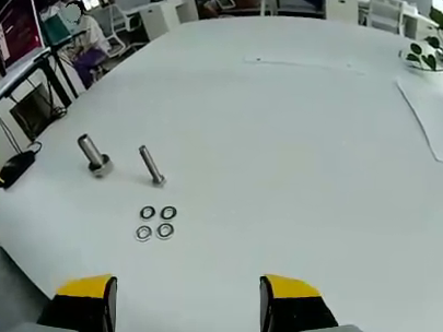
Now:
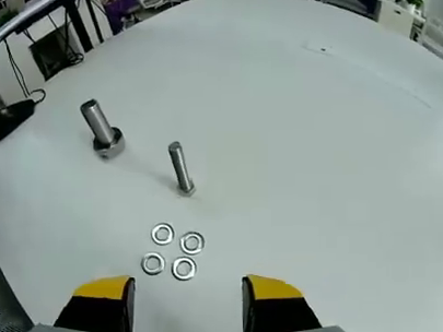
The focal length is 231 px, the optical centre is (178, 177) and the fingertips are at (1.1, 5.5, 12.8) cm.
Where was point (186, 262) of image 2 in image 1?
[167, 226]
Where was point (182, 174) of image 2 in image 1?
[153, 170]
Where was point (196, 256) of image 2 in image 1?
[173, 221]
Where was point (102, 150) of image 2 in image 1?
[96, 170]
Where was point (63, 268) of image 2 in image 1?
[79, 257]
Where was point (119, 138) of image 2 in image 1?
[108, 161]
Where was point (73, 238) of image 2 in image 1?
[84, 234]
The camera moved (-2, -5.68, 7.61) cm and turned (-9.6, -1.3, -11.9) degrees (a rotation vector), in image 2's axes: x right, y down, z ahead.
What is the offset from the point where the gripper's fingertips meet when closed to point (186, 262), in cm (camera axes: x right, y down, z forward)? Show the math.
Same point in image 1: (167, 226)
Lens distortion: small
With the camera's turn undone = (167, 226) rotated by (9.6, 1.3, 11.9) degrees = (167, 184)
Disparity in y = 184 - 262 = -78 px
Pixels from centre = 184 - 177 = 7 px
Depth = (focal length × move down - pixels from centre × move ahead) / disparity = (231 × (-5.68) - 7 × 7.61) / (-78) = (-1312.08 - 53.27) / (-78) = -1365.35 / (-78) = 17.5 cm
Right of the camera ≈ 0.6 cm
Down from the camera ≈ 6.7 cm
From the fingertips = (right, down, depth) - fingertips = (0.6, 6.7, 17.5) - (1.1, 5.5, 12.8) = (-0.5, 1.2, 4.7) cm
Would closing now pinch that exact spot? no
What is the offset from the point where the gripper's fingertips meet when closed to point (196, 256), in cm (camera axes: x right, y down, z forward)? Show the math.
Same point in image 1: (173, 221)
Lens distortion: small
With the camera's turn undone = (173, 221) rotated by (9.6, 1.3, 11.9) degrees = (173, 181)
Disparity in y = 181 - 256 = -75 px
Pixels from centre = 181 - 177 = 4 px
Depth = (focal length × move down - pixels from centre × move ahead) / disparity = (231 × (-5.68) - 4 × 7.61) / (-75) = (-1312.08 - 30.44) / (-75) = -1342.52 / (-75) = 17.9 cm
Right of the camera ≈ 1.4 cm
Down from the camera ≈ 6.4 cm
From the fingertips = (right, down, depth) - fingertips = (1.4, 6.4, 17.9) - (1.1, 5.5, 12.8) = (0.3, 0.9, 5.1) cm
Would closing now pinch that exact spot? no
